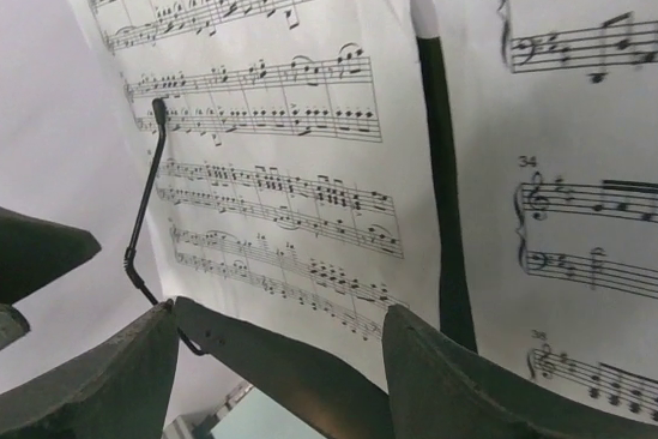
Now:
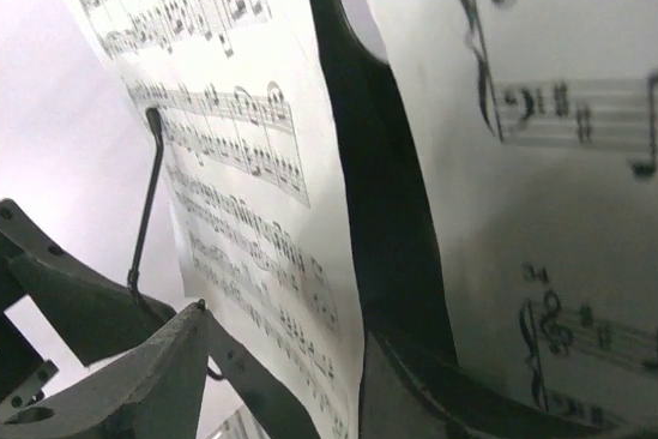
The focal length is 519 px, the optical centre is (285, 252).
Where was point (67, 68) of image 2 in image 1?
[13, 81]
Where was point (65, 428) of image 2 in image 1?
on the gripper
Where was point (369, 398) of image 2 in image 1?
on the gripper
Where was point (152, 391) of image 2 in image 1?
on the gripper
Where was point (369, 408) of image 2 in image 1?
on the gripper
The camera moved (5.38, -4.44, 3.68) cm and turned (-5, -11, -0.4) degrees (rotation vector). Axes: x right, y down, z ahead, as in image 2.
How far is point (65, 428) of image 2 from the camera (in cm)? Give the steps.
Same point in image 1: it moves with the camera, so can't triangulate
Depth ≈ 6.3 cm
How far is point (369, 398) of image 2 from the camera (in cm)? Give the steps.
Same point in image 1: it moves with the camera, so can't triangulate
Depth ≈ 11.8 cm
